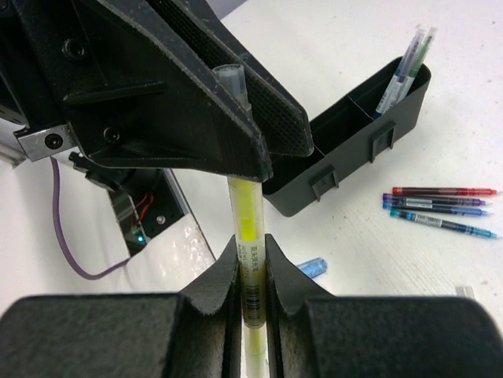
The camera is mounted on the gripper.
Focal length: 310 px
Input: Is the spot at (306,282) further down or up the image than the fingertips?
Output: Down
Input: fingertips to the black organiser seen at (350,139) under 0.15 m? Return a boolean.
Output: False
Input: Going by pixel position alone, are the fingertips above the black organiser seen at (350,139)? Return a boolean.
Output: False
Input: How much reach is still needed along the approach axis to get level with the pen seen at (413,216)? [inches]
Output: 6 in
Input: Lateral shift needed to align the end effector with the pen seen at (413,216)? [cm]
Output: 20 cm to the right
